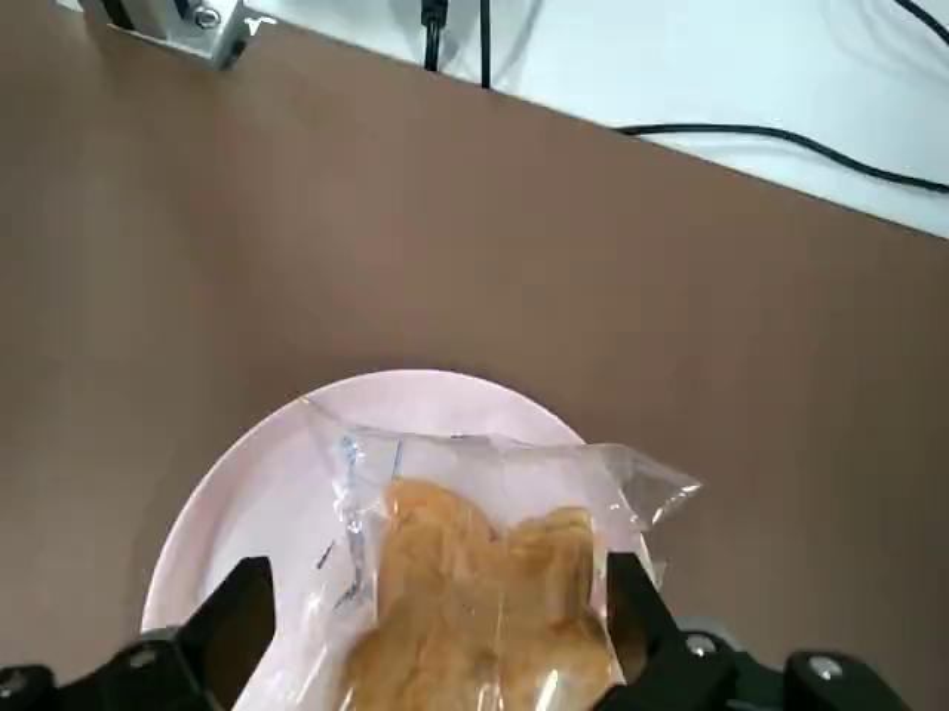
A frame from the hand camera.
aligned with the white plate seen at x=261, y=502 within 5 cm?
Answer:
No
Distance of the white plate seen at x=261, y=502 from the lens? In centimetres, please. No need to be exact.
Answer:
22 cm
